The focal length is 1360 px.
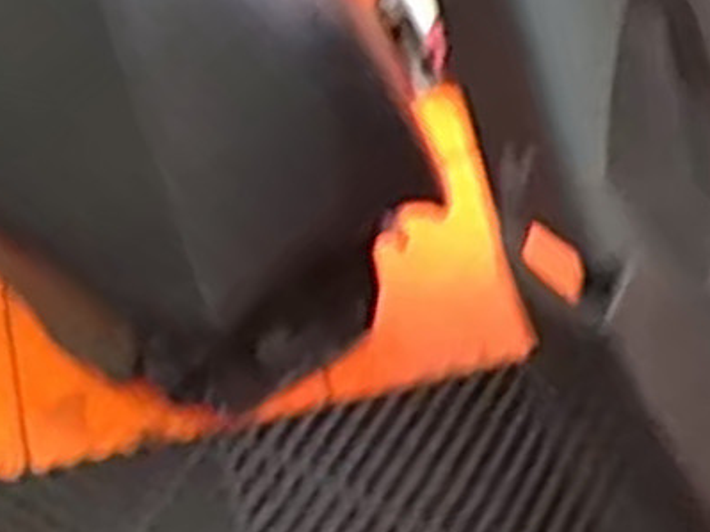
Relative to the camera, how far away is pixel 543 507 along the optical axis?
81.1 cm

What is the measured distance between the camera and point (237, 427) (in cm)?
86.3

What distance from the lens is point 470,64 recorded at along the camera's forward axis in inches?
23.67

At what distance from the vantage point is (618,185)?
491 millimetres

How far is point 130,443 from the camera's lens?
0.845 metres

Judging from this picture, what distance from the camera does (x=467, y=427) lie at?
2.801 ft

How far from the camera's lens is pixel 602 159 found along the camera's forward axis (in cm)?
49.3

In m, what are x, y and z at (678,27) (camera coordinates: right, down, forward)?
(0.110, -0.080, 0.472)

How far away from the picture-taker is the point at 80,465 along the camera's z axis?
83.7 cm

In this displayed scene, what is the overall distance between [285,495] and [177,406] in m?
0.091

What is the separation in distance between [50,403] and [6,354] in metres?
0.051

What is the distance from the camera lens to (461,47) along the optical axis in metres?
0.601

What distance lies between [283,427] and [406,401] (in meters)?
0.080

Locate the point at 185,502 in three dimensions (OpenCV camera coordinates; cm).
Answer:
(-10.4, 14.5, 82.7)

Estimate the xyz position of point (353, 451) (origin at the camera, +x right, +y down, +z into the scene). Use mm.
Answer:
(-1, 117, 855)

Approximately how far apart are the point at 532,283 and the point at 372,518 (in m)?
0.299

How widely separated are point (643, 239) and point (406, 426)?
1.293 feet

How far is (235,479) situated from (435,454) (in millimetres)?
125
